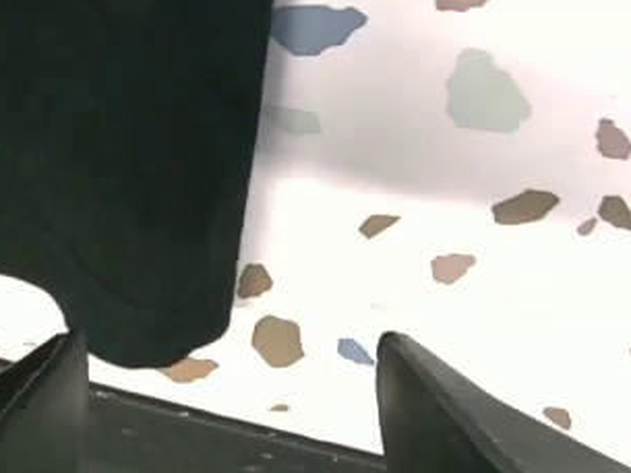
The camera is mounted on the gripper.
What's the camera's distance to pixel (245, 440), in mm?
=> 243 millimeters
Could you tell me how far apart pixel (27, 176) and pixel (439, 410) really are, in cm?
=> 12.8 centimeters
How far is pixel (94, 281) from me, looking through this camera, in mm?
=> 211 millimeters
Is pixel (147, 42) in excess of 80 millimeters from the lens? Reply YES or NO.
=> YES
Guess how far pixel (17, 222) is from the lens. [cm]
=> 20.2 centimeters
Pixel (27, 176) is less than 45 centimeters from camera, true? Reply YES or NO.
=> YES
